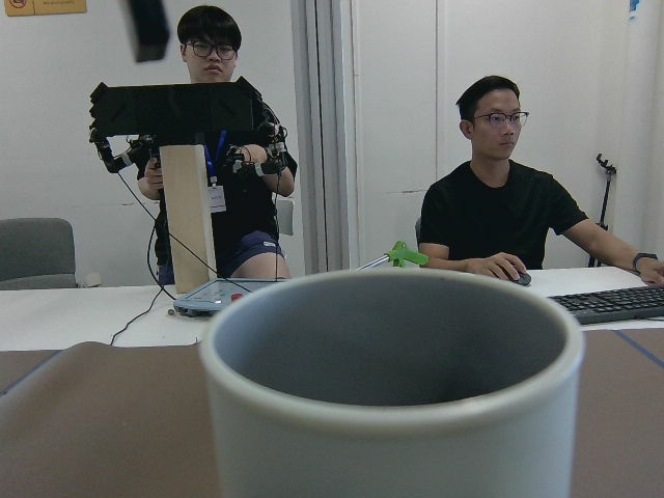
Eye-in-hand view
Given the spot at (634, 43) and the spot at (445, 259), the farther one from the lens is the spot at (634, 43).
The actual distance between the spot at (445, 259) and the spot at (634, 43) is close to 5 feet.
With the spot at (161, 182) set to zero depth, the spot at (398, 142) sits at 4 feet.
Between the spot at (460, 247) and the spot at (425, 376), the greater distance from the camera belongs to the spot at (460, 247).
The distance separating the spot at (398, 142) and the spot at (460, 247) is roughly 3 feet.
